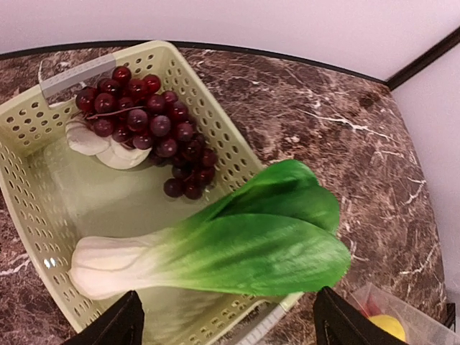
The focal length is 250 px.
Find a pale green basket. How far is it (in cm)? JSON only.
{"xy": [29, 122], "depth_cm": 19.1}
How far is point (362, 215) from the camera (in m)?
0.374
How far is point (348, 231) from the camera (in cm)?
35.2
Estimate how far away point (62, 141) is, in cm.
24.4
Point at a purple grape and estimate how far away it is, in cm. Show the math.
Position in the image: (154, 126)
Edge pixels: (151, 130), (170, 120)
Size in the image = √((170 - 151)² + (130 - 120)²) = 21 px
Physical size ≈ 1.9 cm
Distance = focal length · physical size / size in the image = 250 · 1.9 / 21 = 22.6 cm
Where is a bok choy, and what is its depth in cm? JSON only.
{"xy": [230, 244], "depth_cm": 16.6}
